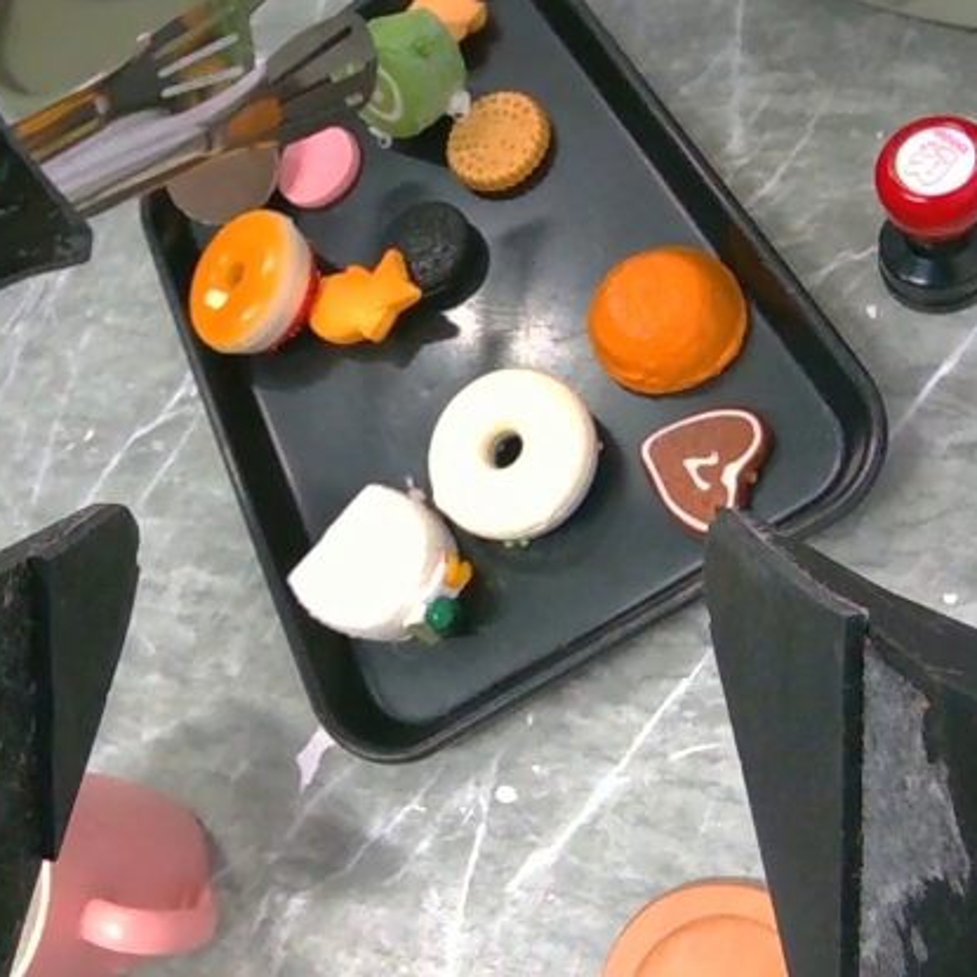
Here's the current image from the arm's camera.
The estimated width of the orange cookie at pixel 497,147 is 5 cm.
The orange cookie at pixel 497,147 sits 46 cm from the camera.
